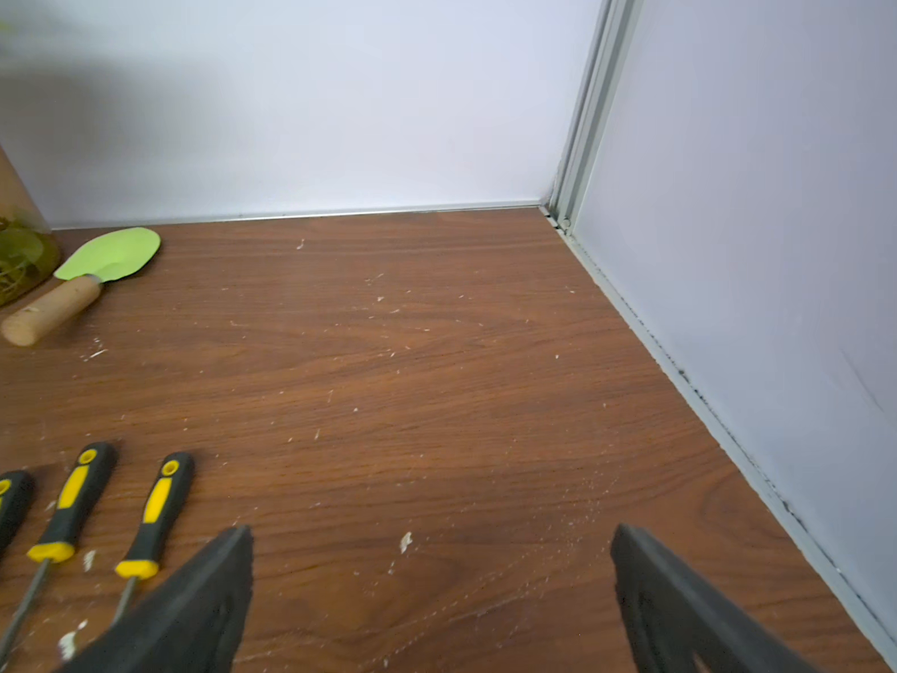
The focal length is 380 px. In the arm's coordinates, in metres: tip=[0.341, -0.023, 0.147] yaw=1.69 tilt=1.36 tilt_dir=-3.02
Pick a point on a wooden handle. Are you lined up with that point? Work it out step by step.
Wooden handle: pixel (37, 320)
Going straight down, the gripper lands: below the image
Offset right in the image ≈ -0.296 m
Offset up in the image ≈ 0.189 m
Image right, in the arm's axes = (cos(yaw), sin(yaw)) = (cos(1.69), sin(1.69)) = (-0.119, 0.993)
Image up, in the arm's axes = (-sin(yaw), cos(yaw)) = (-0.993, -0.119)
Move = offset right · image right + offset up · image up = -0.296 · (-0.119, 0.993) + 0.189 · (-0.993, -0.119) = (-0.152, -0.316) m
Goal = tip + move = (0.341, -0.023) + (-0.152, -0.316) = (0.189, -0.339) m
Distance to move = √((-0.152)² + (-0.316)²) = 0.351 m
Lined up (within 0.02 m)? 0.351 ≥ 0.02, so no
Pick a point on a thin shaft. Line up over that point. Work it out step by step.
Thin shaft: pixel (3, 650)
Going straight down, the gripper lands: below the image
Offset right in the image ≈ -0.199 m
Offset up in the image ≈ 0.010 m
Image right, in the arm's axes = (cos(yaw), sin(yaw)) = (cos(1.69), sin(1.69)) = (-0.119, 0.993)
Image up, in the arm's axes = (-sin(yaw), cos(yaw)) = (-0.993, -0.119)
Move = offset right · image right + offset up · image up = -0.199 · (-0.119, 0.993) + 0.010 · (-0.993, -0.119) = (0.014, -0.199) m
Goal = tip + move = (0.341, -0.023) + (0.014, -0.199) = (0.355, -0.222) m
Distance to move = √(0.014² + (-0.199)²) = 0.199 m
Lined up before moving (within 0.02 m)? 0.199 ≥ 0.02, so no
